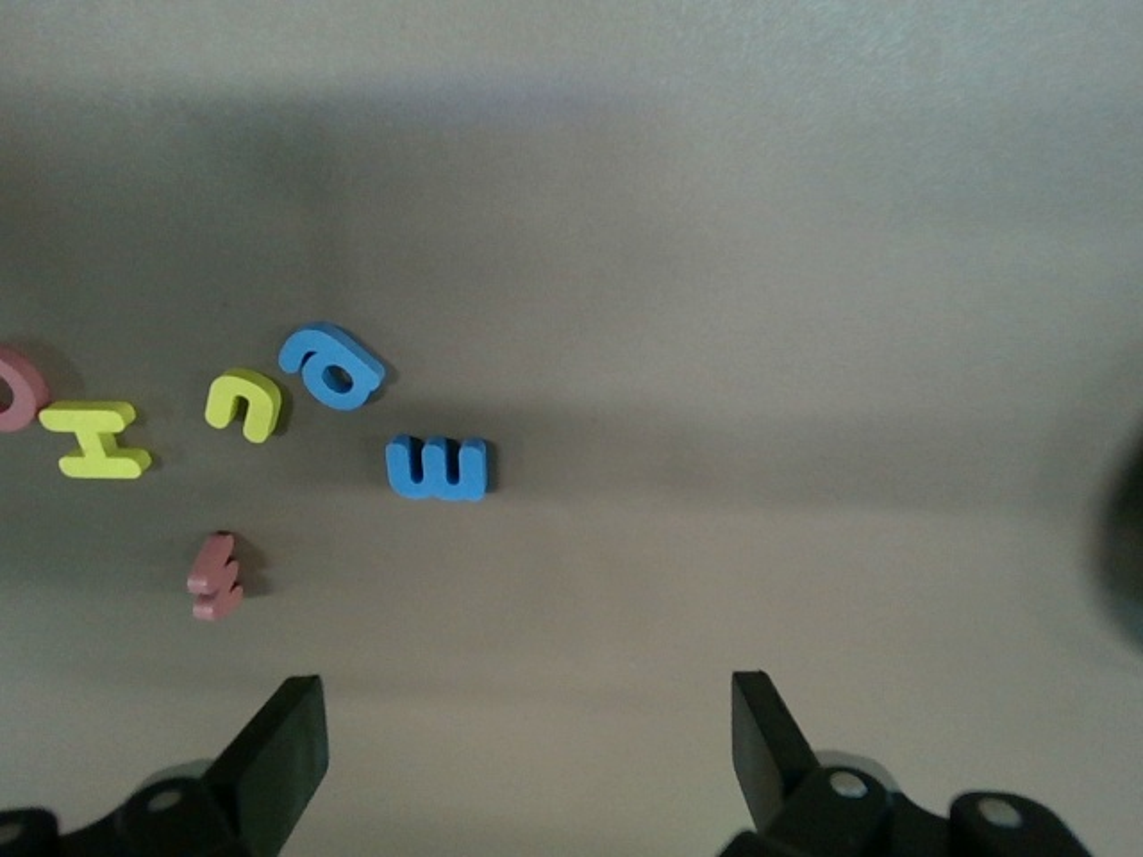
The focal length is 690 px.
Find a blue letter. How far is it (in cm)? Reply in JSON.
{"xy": [431, 468], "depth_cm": 25.8}
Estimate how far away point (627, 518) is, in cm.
27.4
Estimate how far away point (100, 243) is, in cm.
23.0
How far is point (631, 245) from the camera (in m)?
0.224
